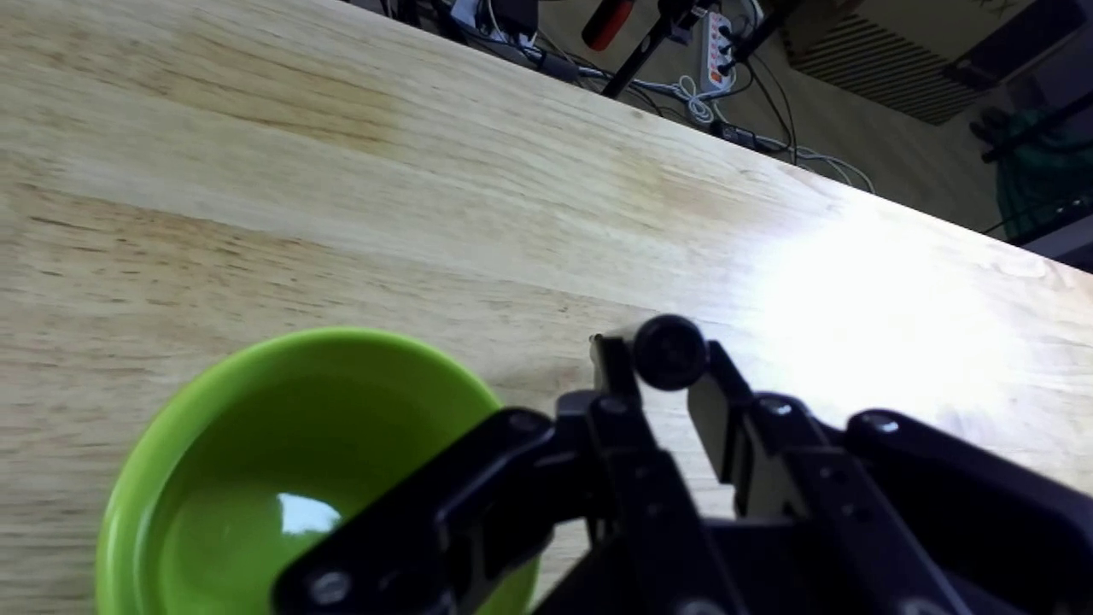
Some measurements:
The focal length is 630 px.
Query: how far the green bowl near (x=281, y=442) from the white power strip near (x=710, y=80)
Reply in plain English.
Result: The real-world distance between the green bowl near (x=281, y=442) and the white power strip near (x=710, y=80) is approximately 1.723m.
